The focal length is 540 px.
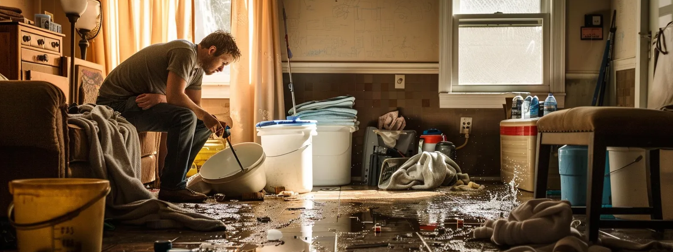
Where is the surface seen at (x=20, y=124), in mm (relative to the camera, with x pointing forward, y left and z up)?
(1723, 1009, 5)

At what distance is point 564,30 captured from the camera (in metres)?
4.09

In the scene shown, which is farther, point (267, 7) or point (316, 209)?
point (267, 7)

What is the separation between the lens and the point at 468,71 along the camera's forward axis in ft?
13.9

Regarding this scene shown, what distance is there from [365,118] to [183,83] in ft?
5.72

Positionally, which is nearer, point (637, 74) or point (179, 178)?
point (179, 178)

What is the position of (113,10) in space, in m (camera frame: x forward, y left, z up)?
(4.07, 1.69, 0.88)

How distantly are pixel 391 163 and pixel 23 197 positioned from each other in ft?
9.02

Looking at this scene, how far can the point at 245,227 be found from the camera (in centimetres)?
205

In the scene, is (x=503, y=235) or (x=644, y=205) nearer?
(x=503, y=235)

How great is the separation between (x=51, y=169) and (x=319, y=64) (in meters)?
2.61

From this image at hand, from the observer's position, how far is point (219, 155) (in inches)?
131

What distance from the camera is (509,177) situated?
3.72 metres

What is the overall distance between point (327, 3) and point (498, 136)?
1694 mm

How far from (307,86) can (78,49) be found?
178 cm

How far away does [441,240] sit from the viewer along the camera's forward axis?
1745 millimetres

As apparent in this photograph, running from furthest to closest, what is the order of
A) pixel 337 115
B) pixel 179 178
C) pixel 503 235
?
pixel 337 115, pixel 179 178, pixel 503 235

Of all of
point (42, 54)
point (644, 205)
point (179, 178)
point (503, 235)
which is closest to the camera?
point (503, 235)

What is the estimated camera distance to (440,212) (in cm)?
238

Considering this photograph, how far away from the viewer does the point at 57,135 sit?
178 centimetres

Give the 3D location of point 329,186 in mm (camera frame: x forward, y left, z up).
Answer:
(3786, 51, -430)

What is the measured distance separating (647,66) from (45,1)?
441 centimetres

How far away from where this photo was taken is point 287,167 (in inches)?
131
